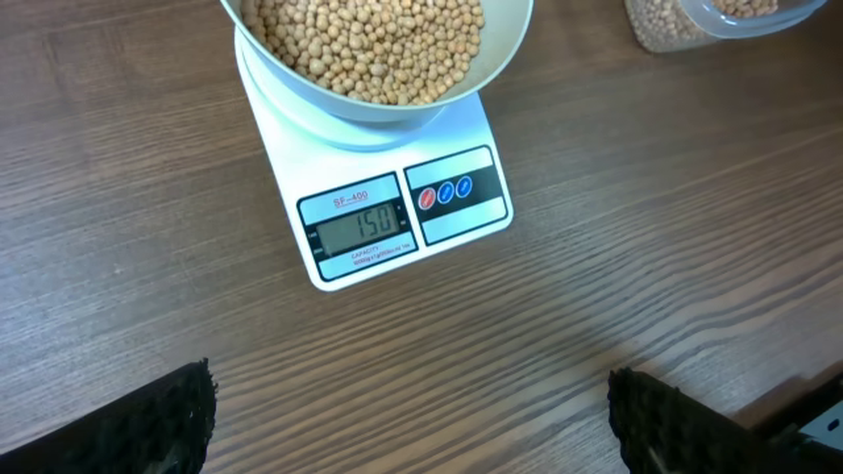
Q1. Tell me the along-axis distance from the gripper's tips to the white bowl at column 495, row 37. Measure in inches. Leave out the unit.
A1. 8.3

Q2. what in-plane offset gets the end effector aligned with the white bowl at column 495, row 37 in the wrist cam view
Measure in inches. Leave out the unit. Positive means right and up.
A2. [1.7, 2.7]

Q3. How close are the fingertips to the scale at column 393, row 186, distance-wise in inches? Leave out the unit.
A3. 8.0

Q4. Forward gap along the approach axis between gripper tips and the display at column 361, row 228 in inches? Leave out the unit.
A4. 7.2

Q5. Tell me which way, left or right, the TCP should go for the display at column 361, row 228.
A5. left

